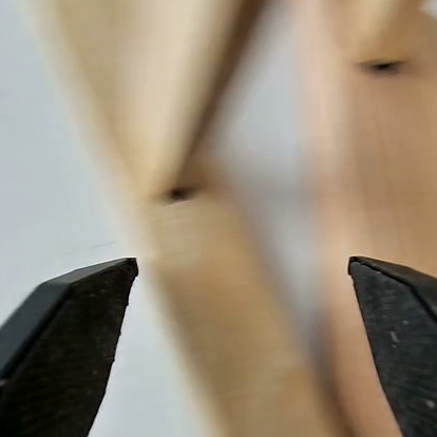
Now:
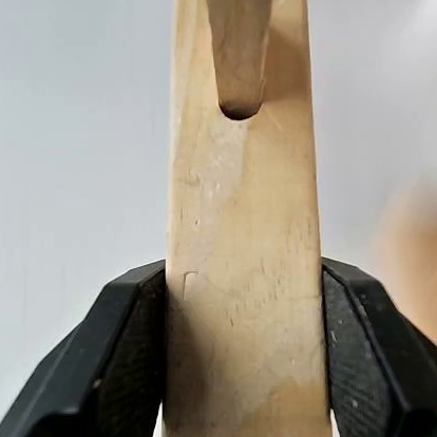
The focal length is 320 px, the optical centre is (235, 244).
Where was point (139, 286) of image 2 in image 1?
on the gripper
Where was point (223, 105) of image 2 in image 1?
moved
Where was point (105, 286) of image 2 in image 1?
on the gripper
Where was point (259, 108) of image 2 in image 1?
moved
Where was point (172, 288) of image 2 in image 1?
moved
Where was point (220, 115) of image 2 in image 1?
moved
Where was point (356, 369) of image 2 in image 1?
on the gripper
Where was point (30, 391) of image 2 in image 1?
on the gripper
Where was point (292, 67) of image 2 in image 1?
moved
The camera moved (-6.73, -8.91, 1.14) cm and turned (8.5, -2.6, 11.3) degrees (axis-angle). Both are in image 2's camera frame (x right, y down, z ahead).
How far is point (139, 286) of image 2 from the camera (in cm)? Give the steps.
Match in image 1: it moves with the camera, so can't triangulate
Depth ≈ 7.2 cm
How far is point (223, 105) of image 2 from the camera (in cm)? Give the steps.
Match in image 1: it moved, so can't triangulate
Depth ≈ 8.7 cm
